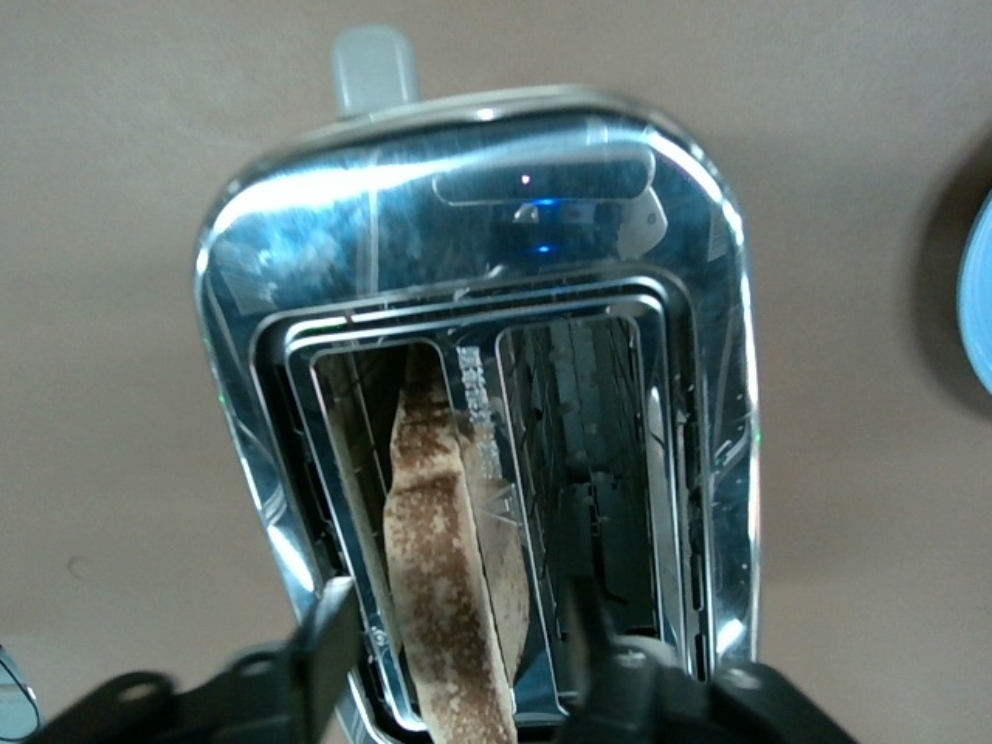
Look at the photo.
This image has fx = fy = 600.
The planar move that aligns the end effector with the toaster at column 543, row 239 is 0.02 m right and 0.10 m up.
The picture puts the toaster at column 543, row 239 at a depth of 0.15 m.
